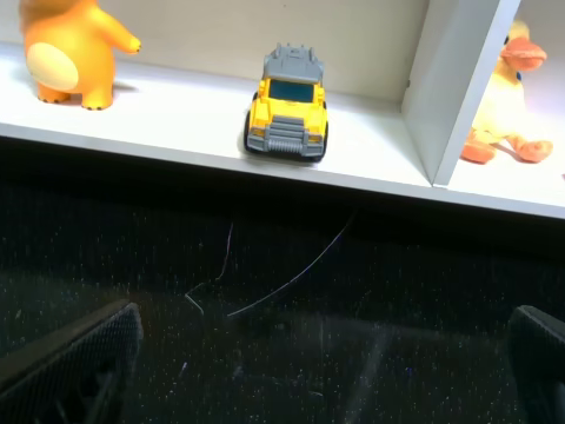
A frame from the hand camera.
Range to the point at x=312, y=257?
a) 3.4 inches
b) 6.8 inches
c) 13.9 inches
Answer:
c
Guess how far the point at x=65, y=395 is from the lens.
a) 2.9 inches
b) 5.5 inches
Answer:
a
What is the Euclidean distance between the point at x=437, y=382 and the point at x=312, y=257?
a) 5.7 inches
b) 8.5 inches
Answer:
a
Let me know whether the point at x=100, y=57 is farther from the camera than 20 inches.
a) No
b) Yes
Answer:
a
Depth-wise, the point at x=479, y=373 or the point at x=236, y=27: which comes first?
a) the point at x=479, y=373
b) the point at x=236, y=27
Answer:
a
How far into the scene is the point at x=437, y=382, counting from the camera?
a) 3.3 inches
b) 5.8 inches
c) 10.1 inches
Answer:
c
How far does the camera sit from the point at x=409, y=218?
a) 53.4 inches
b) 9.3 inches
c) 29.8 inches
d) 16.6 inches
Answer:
d
